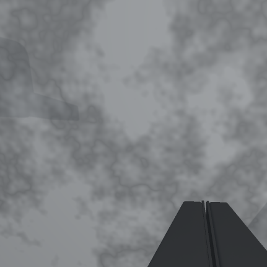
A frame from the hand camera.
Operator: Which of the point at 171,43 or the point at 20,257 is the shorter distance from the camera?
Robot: The point at 171,43 is closer.
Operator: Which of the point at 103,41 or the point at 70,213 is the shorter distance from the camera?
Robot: The point at 103,41 is closer.
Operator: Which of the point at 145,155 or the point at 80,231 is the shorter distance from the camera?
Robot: The point at 145,155 is closer.
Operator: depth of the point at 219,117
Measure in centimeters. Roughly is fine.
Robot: Maybe 18 centimeters.
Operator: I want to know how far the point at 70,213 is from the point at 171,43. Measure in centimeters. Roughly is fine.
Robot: Around 16 centimeters, point to point.
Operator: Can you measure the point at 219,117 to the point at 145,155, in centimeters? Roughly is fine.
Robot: I'd say 6 centimeters.
